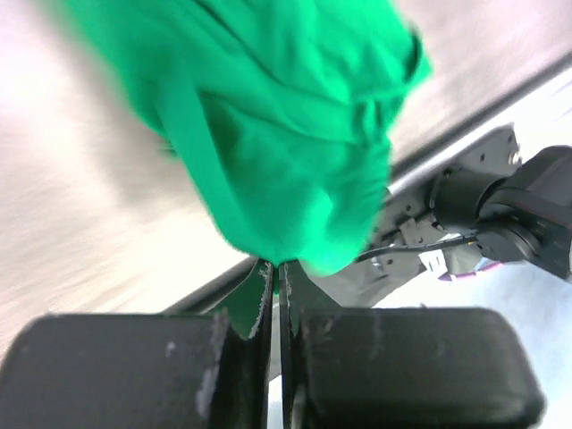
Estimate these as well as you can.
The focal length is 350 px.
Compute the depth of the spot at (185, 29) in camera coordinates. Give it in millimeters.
Approximately 242 mm.
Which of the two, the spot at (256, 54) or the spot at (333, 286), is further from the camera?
It's the spot at (333, 286).
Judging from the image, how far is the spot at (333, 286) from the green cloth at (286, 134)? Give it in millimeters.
They're about 157 mm apart.
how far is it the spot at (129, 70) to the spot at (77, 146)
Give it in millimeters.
Looks like 67 mm.
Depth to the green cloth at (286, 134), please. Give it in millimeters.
Its depth is about 282 mm.
